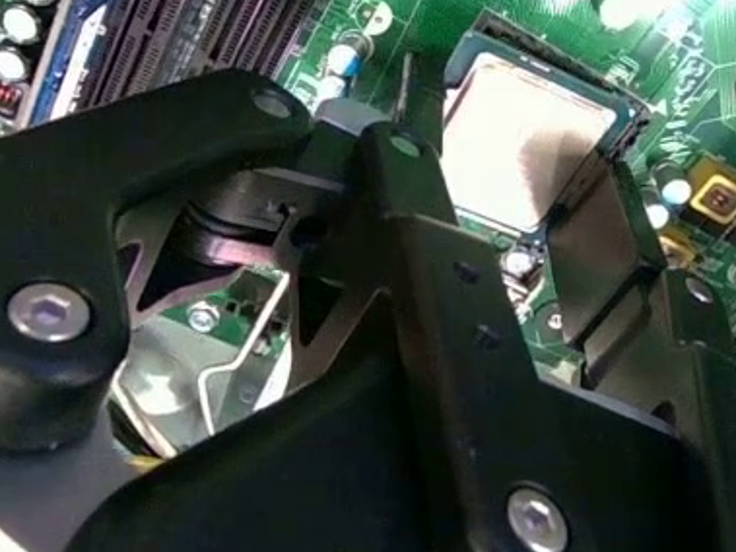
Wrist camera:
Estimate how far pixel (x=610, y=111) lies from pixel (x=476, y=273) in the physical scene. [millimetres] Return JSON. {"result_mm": 77}
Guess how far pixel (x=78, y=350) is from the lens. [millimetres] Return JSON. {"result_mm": 67}
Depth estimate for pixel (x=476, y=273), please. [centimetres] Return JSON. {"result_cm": 9.0}
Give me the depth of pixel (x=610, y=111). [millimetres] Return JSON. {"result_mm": 149}
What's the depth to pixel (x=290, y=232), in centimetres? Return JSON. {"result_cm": 11.4}
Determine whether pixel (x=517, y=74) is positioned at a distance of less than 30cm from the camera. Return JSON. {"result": true}
